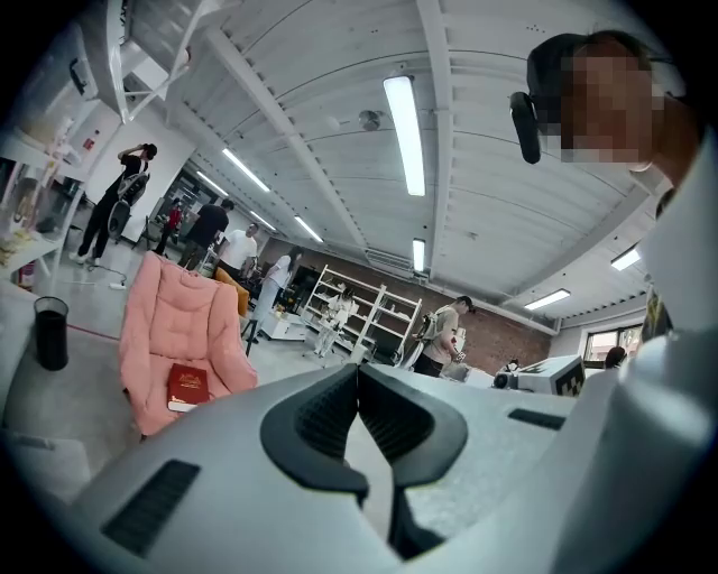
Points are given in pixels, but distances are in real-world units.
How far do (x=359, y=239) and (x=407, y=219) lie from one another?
1.715 m

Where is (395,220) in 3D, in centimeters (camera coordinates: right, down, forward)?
(72.6, -119.5, 301.2)

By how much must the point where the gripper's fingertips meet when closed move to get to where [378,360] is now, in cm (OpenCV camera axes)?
(48.0, 164.5, 344.0)

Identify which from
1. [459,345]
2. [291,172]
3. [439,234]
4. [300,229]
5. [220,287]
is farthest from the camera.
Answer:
[300,229]

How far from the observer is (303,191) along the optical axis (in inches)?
132.00

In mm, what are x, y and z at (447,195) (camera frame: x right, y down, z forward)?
(1044, -1024, 1692)

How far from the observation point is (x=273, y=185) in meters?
3.556

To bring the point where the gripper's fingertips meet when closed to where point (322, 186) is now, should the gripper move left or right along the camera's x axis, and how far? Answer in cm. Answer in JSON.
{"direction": "left", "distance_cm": 60.0}

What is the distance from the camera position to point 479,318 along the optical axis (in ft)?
12.754

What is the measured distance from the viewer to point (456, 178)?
1.598 m

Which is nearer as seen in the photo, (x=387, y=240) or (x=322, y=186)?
(x=322, y=186)

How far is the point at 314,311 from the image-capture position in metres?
4.803

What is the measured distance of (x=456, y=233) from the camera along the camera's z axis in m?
2.503

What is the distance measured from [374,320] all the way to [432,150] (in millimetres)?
3728

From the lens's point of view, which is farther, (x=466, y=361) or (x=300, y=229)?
(x=300, y=229)

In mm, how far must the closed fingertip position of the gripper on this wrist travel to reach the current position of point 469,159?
2102

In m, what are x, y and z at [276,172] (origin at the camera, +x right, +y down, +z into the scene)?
(-1.666, -2.340, 2.964)

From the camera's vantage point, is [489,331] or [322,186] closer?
[322,186]

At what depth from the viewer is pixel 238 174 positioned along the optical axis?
3514 mm

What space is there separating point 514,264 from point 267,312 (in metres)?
4.178

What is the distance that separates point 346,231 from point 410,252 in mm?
1756

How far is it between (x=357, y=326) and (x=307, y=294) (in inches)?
72.82

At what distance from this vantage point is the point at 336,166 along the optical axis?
2.294 metres

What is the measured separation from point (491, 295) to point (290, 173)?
5.487 meters

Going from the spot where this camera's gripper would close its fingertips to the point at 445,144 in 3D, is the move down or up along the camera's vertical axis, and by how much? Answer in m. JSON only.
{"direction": "up", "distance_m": 1.306}

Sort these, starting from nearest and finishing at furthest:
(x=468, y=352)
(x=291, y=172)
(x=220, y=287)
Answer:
(x=220, y=287)
(x=291, y=172)
(x=468, y=352)

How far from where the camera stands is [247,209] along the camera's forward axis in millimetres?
4868
